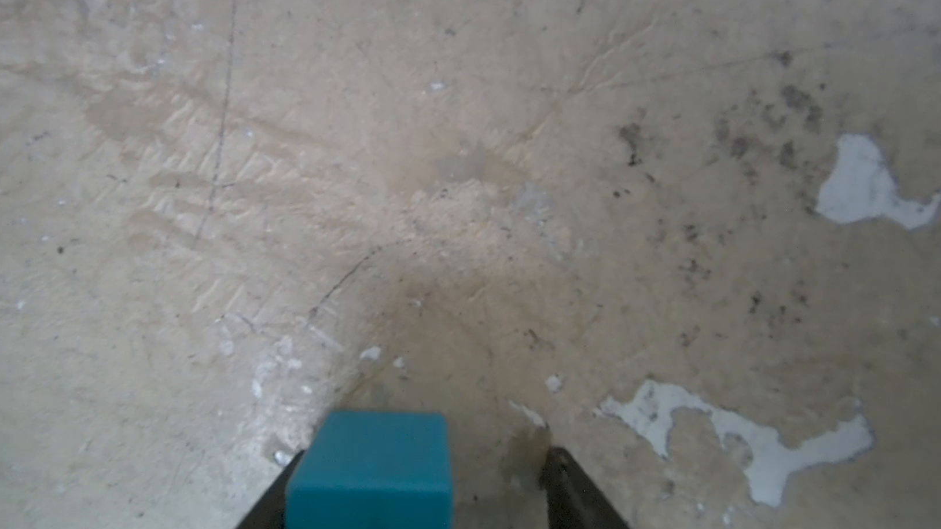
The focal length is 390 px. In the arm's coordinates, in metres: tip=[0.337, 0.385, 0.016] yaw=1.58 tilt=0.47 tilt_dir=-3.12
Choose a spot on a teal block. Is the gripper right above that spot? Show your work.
Teal block: pixel (369, 501)
Spot straight below the gripper: (426, 475)
Offset right in the picture: about -0.011 m
Offset up in the picture: about 0.008 m (measured in the arm's xy plane; from this camera angle, the point appears below the landing spot)
Picture right, in the arm's axes = (cos(yaw), sin(yaw)) = (cos(1.58), sin(1.58)) = (-0.009, 1.000)
Picture up, in the arm's axes = (-sin(yaw), cos(yaw)) = (-1.000, -0.009)
Move = offset right * picture right + offset up * picture up = -0.011 * (-0.009, 1.000) + 0.008 * (-1.000, -0.009) = (-0.008, -0.011) m
Target = tip + move = (0.337, 0.385) + (-0.008, -0.011) = (0.329, 0.374) m
Distance to move = sqrt((-0.008)^2 + (-0.011)^2) = 0.014 m
Lined up (within 0.02 m)? 0.014 < 0.02, so yes
